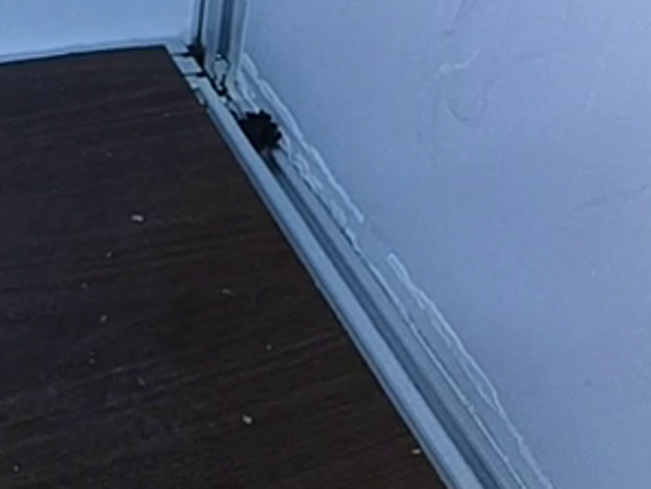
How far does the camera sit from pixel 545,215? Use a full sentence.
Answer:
Pixel 545,215 sits 30.9 centimeters from the camera.
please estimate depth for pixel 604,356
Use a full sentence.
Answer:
The estimated depth of pixel 604,356 from the camera is 29.2 centimeters.
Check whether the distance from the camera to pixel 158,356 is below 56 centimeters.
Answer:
yes
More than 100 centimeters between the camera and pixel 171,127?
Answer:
no
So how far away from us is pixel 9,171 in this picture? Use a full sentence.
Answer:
The range from the camera to pixel 9,171 is 37.4 centimeters.
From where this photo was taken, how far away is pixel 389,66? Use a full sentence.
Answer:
From the lens, pixel 389,66 is about 38.8 centimeters away.
